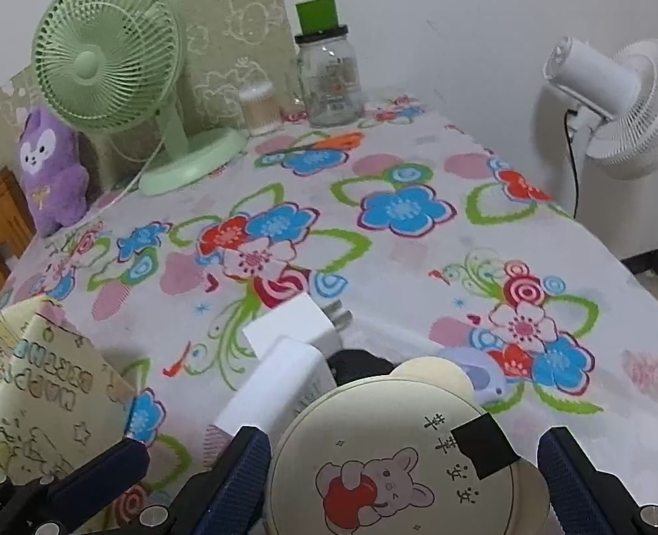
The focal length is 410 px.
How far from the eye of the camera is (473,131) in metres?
0.726

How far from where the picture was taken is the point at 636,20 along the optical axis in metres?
0.574

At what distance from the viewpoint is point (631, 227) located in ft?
3.054

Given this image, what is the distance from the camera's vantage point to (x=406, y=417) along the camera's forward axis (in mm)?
112

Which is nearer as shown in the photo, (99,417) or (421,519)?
(421,519)

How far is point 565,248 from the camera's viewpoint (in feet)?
0.845

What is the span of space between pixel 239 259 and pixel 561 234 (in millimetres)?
256

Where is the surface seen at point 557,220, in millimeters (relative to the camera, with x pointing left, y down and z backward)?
(-177, -42, -284)

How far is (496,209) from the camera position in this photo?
1.020ft

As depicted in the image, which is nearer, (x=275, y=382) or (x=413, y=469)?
(x=413, y=469)

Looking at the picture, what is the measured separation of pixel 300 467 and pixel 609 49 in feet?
3.093

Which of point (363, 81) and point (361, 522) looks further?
point (363, 81)

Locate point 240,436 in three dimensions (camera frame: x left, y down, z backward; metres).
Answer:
(0.026, 0.045, -0.104)

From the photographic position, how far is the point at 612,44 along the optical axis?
614 millimetres

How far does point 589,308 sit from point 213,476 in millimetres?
227

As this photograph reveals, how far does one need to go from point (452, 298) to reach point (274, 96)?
462 mm

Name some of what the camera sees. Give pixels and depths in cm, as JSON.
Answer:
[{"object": "round tin", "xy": [392, 497], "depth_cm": 9.6}]

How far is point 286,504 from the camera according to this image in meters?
0.101
